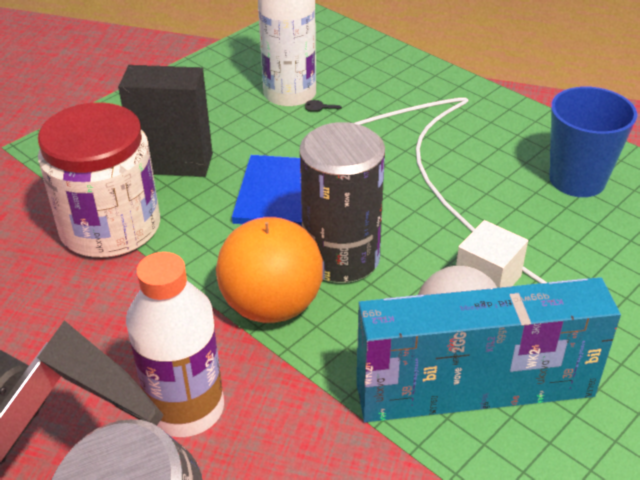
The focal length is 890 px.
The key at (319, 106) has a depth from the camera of 93.7 cm.
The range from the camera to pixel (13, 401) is 54.6 cm.
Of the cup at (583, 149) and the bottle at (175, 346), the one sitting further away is the cup.
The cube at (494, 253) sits 71.2 cm from the camera.
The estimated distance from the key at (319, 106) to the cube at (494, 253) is 30.5 cm.
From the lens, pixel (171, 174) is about 85.5 cm away.
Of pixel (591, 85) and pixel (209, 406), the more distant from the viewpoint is pixel (591, 85).
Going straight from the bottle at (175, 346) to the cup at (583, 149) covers 41.4 cm.
